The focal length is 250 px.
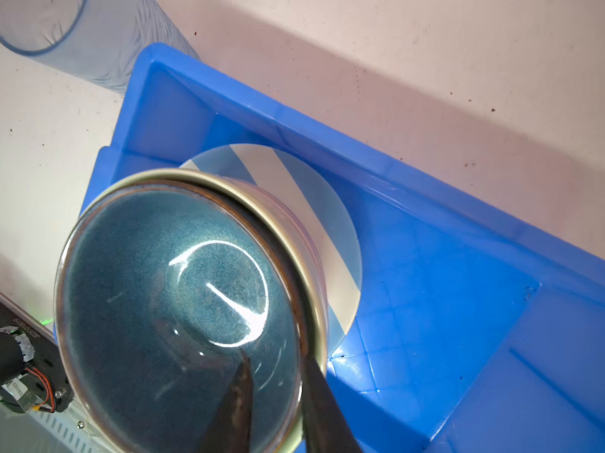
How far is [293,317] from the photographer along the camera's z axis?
0.106 metres

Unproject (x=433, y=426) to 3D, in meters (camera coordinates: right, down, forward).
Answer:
(0.124, 0.180, 0.259)

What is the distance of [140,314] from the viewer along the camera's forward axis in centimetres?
15.9

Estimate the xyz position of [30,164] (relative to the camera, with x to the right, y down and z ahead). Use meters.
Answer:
(-0.352, -0.076, 0.294)

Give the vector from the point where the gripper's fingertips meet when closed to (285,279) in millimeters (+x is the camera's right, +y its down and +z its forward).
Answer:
(3, -29, 12)

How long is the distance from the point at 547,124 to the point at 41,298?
586 mm

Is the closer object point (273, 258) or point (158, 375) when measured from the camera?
point (273, 258)

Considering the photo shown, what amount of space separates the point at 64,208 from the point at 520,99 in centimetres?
49.0

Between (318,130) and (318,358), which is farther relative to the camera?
(318,130)

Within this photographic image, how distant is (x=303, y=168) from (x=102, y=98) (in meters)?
0.263

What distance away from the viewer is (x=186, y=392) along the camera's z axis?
156 mm

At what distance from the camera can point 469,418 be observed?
23.9 cm

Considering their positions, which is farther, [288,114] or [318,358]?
[288,114]

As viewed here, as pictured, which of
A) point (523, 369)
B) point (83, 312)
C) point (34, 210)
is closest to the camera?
point (83, 312)

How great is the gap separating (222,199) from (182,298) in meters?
0.097

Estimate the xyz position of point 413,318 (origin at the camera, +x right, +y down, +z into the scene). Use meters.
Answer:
(0.103, 0.082, 0.252)

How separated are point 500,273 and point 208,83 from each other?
0.903 ft

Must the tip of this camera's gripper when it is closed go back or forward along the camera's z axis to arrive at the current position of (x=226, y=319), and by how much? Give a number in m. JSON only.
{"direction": "forward", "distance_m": 0.079}

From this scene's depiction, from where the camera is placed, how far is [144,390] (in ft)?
0.486

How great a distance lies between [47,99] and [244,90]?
31.0cm

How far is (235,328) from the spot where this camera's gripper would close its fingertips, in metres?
0.088

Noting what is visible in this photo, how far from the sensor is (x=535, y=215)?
236 mm

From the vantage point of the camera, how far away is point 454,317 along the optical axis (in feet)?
0.811

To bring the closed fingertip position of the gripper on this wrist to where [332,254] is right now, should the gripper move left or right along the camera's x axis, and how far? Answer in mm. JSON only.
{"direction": "right", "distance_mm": 34}

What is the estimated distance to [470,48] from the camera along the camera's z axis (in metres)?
0.229

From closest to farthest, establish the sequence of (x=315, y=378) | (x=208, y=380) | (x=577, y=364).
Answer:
(x=315, y=378) → (x=208, y=380) → (x=577, y=364)

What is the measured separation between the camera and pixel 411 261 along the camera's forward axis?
0.247 m
